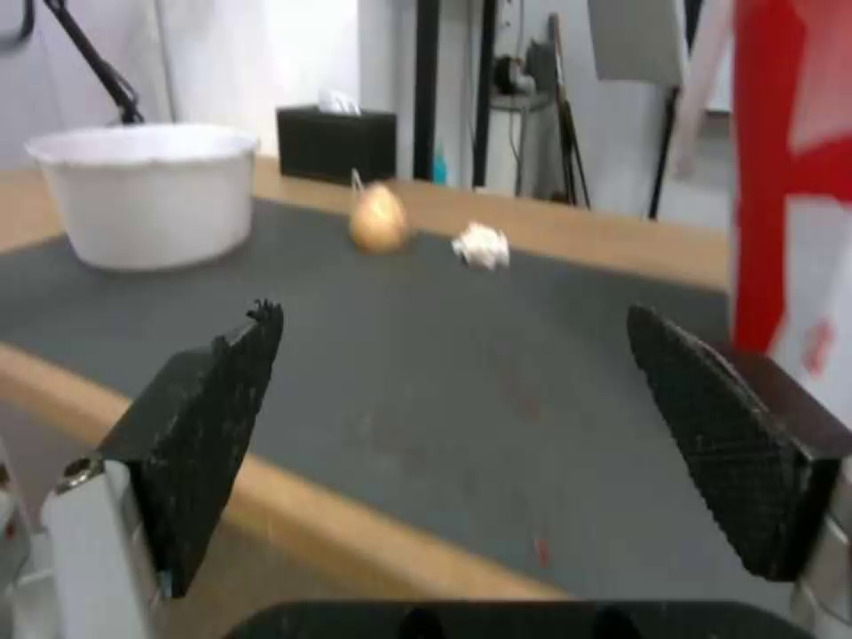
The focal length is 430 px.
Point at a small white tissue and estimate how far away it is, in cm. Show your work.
Location: (484, 247)
Opposite edges: (456, 238), (509, 255)
Apparent size = √((509 - 456)² + (255 - 238)²) = 56 px
Physical size ≈ 6.9 cm
Distance from the camera = focal length · physical size / apparent size = 430 · 6.9 / 56 = 53.0 cm
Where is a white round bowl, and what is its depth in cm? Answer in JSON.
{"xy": [152, 196], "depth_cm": 43.7}
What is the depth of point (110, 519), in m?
0.065
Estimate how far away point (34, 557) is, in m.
0.069
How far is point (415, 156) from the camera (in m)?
1.045
